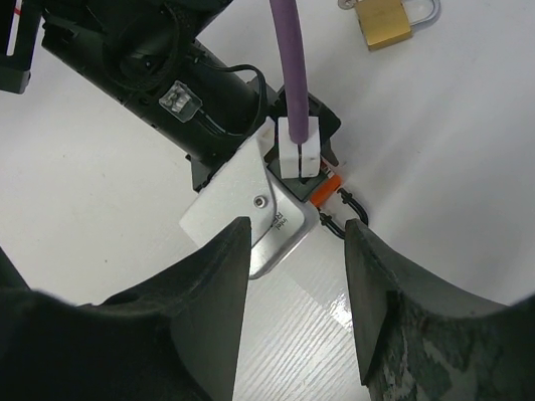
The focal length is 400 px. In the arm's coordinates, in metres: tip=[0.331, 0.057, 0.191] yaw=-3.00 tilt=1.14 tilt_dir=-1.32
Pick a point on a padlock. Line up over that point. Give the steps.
Padlock: pixel (383, 19)
Where the gripper would land: (351, 257)
Gap right in the image: about 0.036 m
Gap up in the image: about 0.204 m
Image right, in the arm's axes = (cos(yaw), sin(yaw)) = (cos(-3.00), sin(-3.00)) = (-0.990, -0.141)
Image up, in the arm's axes = (-sin(yaw), cos(yaw)) = (0.141, -0.990)
Move = gap right * image right + gap up * image up = 0.036 * (-0.990, -0.141) + 0.204 * (0.141, -0.990) = (-0.007, -0.207) m
Goal = tip + move = (0.331, 0.057) + (-0.007, -0.207) = (0.324, -0.150) m
Distance to move = sqrt((-0.007)^2 + (-0.207)^2) = 0.207 m
Already lined up (within 0.02 m)? 0.207 >= 0.02, so no
